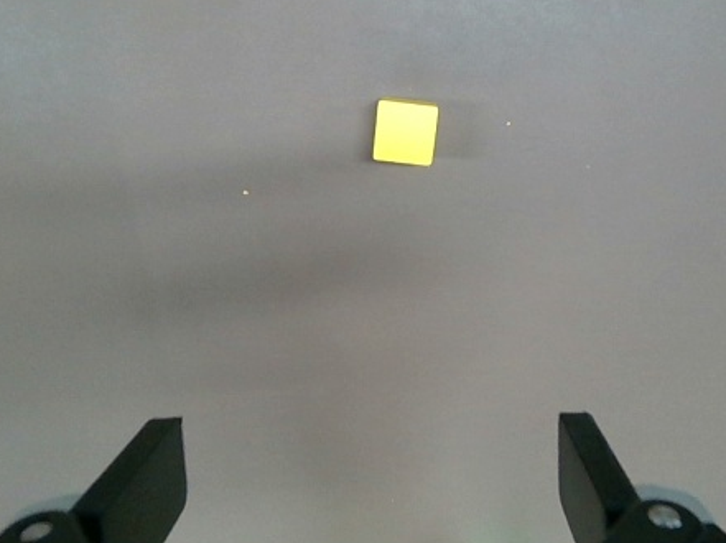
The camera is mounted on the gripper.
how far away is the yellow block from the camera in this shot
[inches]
20.5
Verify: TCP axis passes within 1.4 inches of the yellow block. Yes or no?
No
